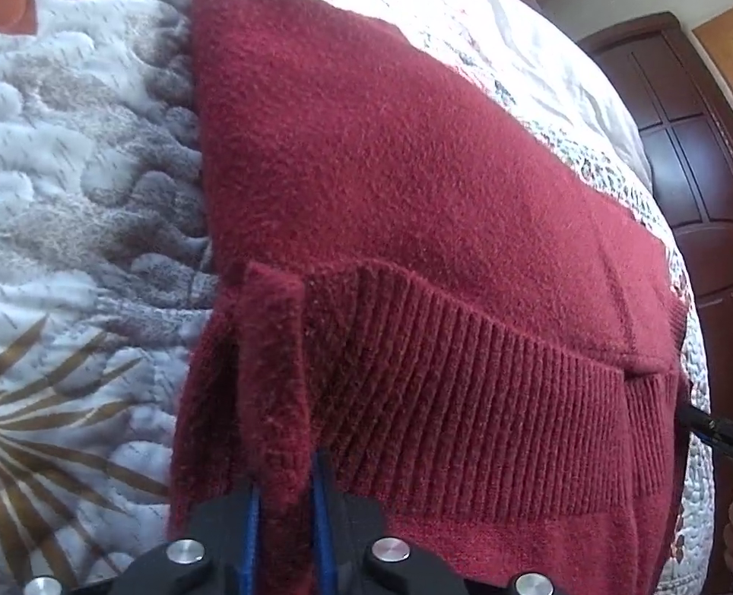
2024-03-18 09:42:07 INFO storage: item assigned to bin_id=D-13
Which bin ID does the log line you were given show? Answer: The log line shows bin ID D-13.
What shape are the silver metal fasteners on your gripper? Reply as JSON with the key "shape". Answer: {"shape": "round"}
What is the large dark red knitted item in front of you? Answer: A sweater
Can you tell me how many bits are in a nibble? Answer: Four bits
I'd like to know the distance between the dark red knit sweater seen at (x=406, y=188) and the spot seen at (x=477, y=400). Answer in a sentence. Answer: The dark red knit sweater seen at (x=406, y=188) and the spot seen at (x=477, y=400) sit about 0.078 metres from each other.
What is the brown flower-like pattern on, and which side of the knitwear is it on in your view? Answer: The brown pattern is on the quilted bedding, to the left of the knitwear.
